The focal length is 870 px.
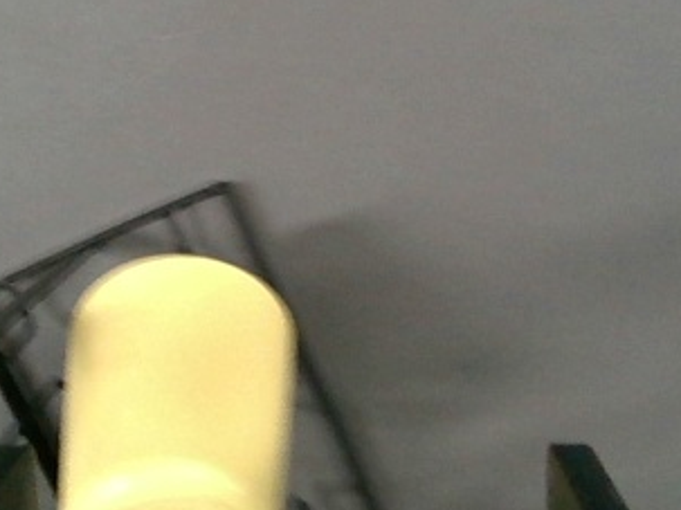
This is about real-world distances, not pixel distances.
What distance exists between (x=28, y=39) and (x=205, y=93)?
3.06 inches

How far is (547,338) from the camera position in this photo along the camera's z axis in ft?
1.240

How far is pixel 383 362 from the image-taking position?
0.385 metres

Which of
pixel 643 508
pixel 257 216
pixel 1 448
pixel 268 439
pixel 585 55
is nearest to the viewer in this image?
pixel 1 448

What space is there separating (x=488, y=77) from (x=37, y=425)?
25.1 centimetres

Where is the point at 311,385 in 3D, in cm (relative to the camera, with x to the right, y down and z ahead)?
(-1.3, 5.6, 39.0)

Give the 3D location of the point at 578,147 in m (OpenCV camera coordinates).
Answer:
(0.097, -0.044, 0.354)

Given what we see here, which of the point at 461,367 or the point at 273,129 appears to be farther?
the point at 461,367

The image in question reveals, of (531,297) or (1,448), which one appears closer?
(1,448)

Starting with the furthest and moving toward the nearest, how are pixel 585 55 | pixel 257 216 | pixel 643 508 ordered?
pixel 643 508 > pixel 257 216 > pixel 585 55

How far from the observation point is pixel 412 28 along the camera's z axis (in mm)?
344

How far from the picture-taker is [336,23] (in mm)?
345

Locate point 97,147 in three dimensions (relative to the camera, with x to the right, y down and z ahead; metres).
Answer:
(-0.103, -0.046, 0.365)

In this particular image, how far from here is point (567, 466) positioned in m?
0.143

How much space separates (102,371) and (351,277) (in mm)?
137

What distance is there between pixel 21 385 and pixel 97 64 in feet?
0.486

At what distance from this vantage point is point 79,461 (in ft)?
0.808

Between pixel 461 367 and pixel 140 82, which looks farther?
pixel 461 367

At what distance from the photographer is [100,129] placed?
36.3 centimetres

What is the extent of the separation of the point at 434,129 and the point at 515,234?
56mm

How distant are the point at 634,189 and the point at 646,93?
0.131 feet

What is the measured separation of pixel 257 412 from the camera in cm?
26.2

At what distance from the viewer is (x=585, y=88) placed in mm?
347
